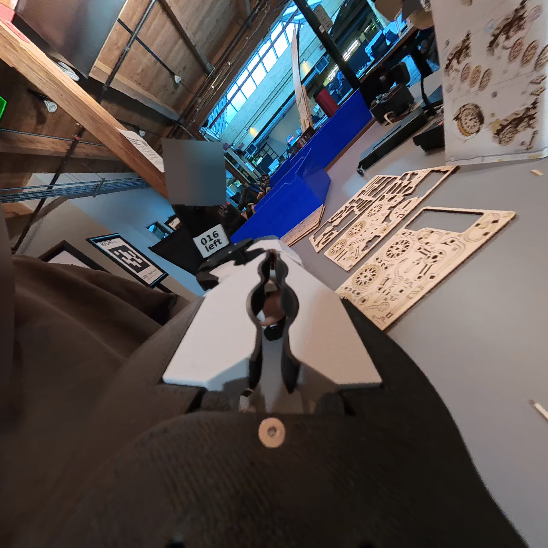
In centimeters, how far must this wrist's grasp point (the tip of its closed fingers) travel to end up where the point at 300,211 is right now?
44.2

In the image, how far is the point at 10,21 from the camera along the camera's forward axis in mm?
1653

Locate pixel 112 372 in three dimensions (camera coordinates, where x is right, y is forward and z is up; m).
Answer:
(-0.191, 0.273, -0.117)

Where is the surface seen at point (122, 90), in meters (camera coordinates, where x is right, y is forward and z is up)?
(-2.223, 3.369, 2.691)

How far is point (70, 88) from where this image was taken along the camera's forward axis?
166.0 centimetres

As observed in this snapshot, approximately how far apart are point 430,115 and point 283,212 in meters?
0.329

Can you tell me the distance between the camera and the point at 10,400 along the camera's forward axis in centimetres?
21.3

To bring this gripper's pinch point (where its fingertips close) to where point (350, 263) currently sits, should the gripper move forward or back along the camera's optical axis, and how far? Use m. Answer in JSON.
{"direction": "forward", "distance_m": 0.132}

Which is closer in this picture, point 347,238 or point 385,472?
point 385,472

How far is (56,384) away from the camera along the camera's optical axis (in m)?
0.237

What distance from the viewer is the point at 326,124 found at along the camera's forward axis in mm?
798

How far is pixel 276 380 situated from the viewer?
0.795ft

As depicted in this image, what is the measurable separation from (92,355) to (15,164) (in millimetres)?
4649

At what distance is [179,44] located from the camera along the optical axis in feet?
13.173

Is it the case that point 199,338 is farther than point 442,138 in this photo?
No

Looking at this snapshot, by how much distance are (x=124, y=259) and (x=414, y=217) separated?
1.117 metres

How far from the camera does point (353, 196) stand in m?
0.445

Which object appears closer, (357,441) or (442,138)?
(357,441)

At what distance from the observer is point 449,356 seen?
136mm

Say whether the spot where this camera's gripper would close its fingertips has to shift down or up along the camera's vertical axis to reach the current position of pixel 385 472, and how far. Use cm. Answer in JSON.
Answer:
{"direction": "down", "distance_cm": 5.3}

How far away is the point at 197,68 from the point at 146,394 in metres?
6.763

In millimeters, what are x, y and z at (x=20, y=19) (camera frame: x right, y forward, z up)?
(-1870, 1697, 1878)

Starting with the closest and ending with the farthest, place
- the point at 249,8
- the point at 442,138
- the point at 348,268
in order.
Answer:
1. the point at 348,268
2. the point at 442,138
3. the point at 249,8

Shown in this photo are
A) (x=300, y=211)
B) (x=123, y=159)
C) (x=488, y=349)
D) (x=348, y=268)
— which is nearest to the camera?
(x=488, y=349)

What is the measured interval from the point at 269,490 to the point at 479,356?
140mm

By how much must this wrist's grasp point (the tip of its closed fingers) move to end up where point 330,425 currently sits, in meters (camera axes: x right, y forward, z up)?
(0.013, -0.102, -0.048)

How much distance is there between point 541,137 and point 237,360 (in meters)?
0.267
